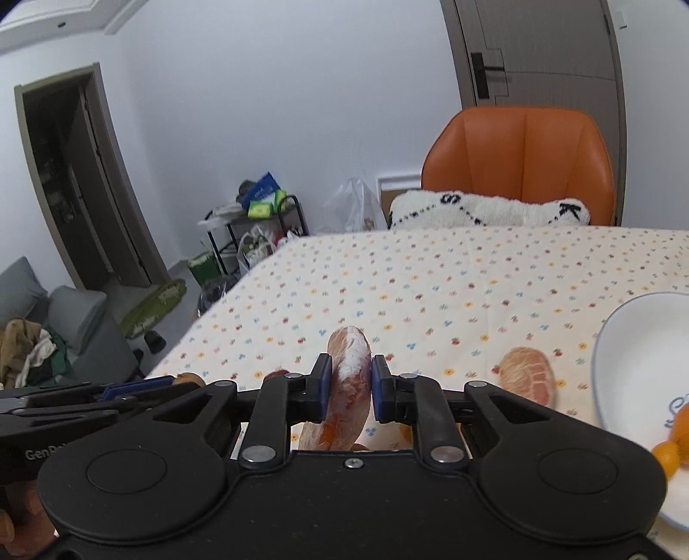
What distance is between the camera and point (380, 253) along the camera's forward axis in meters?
0.420

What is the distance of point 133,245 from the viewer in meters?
2.279

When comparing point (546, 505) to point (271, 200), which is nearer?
point (546, 505)

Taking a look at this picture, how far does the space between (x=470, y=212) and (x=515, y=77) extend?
1062 millimetres

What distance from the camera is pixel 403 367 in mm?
245

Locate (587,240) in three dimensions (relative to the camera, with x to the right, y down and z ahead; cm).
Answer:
(30.5, -5.9, 33.8)

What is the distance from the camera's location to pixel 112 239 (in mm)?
2315

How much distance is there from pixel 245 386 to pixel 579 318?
30.0 centimetres

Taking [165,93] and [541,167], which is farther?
[165,93]

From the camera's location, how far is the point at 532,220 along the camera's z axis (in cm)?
57.0

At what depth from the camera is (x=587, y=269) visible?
28.9 centimetres

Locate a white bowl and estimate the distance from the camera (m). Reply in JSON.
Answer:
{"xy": [625, 340], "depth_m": 0.170}

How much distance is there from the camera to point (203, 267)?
195.2cm

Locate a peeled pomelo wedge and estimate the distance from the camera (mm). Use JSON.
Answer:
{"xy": [349, 379], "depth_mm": 122}

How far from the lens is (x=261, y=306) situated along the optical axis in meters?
0.371

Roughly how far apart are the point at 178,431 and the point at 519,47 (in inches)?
66.52

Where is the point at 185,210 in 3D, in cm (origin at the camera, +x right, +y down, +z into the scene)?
(-130.3, -57.1, 219.4)

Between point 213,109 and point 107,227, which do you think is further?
point 107,227

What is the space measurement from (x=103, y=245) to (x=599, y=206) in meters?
3.544
